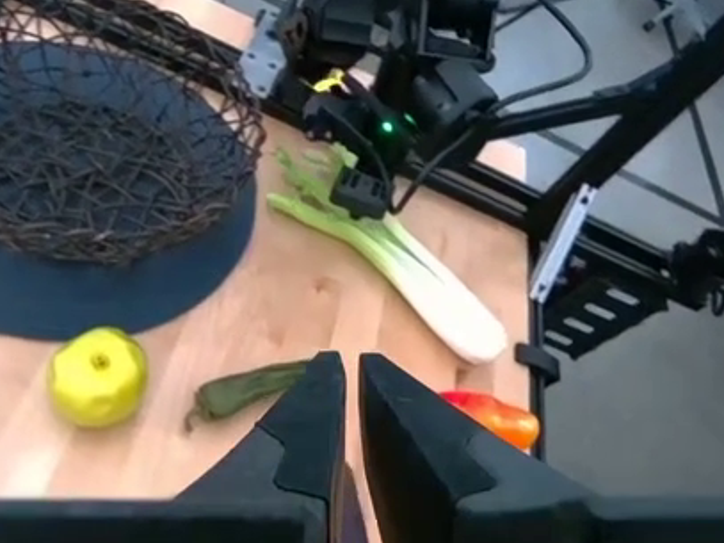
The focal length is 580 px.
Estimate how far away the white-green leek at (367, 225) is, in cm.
66.1
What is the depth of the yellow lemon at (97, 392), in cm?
42.3
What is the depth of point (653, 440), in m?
1.798
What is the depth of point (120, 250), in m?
0.457
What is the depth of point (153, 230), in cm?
44.4
